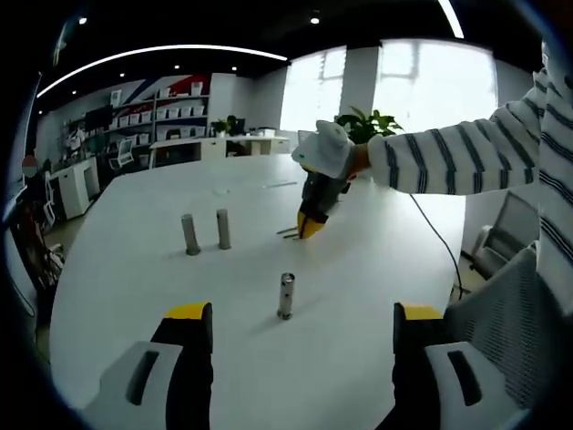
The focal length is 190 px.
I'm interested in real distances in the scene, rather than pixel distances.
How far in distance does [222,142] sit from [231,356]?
2959mm

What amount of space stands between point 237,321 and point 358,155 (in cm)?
28.2

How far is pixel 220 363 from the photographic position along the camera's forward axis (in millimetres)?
140

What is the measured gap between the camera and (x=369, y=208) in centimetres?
53.0

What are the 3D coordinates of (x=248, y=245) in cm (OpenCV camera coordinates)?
(-6.6, 5.2, 32.5)

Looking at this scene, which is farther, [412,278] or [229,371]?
[412,278]

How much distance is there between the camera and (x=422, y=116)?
1.773m

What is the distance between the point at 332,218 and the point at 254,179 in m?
0.357

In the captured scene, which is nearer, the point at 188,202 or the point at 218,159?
the point at 188,202

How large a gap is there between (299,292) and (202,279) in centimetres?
13.5

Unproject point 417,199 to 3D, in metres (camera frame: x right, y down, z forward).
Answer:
(0.569, -0.075, 0.702)

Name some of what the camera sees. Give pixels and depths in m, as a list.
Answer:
- lone pin (286, 297): 0.183 m

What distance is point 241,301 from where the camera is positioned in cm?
21.8

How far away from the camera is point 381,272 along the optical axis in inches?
10.94

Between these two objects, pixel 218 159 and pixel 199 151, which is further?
pixel 199 151

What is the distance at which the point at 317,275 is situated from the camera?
0.271 metres

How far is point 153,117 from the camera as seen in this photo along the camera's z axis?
11.385 feet

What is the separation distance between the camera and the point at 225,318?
19.1 cm
